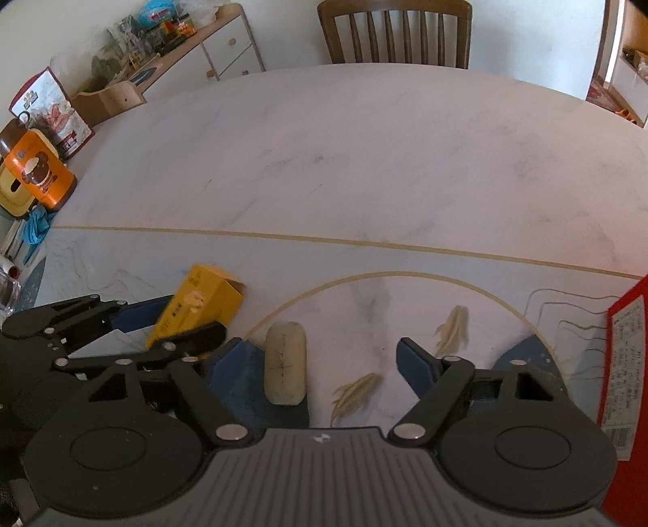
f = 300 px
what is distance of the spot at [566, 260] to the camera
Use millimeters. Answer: 172mm
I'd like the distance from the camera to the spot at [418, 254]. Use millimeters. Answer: 202mm
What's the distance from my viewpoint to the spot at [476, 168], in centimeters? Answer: 22.8cm
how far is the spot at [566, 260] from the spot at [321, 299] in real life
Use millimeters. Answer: 188mm
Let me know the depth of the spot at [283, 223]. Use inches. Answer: 9.4in
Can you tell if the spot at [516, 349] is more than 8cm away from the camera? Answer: Yes
